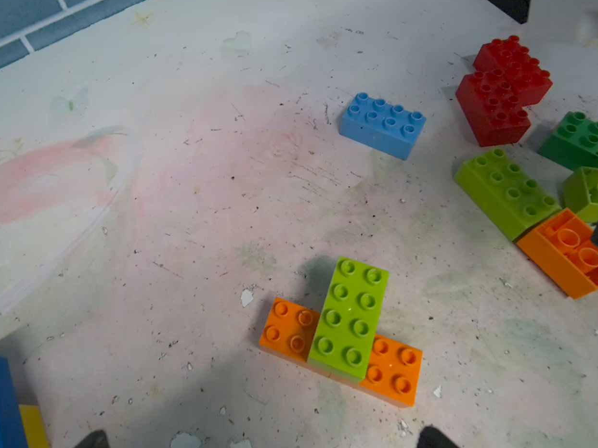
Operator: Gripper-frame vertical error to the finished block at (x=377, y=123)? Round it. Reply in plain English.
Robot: Offset is 0.05 metres up.
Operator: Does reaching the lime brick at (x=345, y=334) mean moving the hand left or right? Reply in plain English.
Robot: The answer is right.
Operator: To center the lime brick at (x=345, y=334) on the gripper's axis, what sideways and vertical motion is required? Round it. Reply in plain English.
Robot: It's 0.05 metres to the right and 0.03 metres down.
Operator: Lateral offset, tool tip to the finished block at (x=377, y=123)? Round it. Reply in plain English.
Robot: I'd say 0.10 metres to the right.
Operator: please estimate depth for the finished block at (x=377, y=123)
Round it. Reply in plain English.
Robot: 0.27 metres.
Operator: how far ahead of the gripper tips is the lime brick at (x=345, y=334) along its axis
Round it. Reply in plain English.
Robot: Roughly 0.08 metres.
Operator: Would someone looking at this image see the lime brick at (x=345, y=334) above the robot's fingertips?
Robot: Yes.
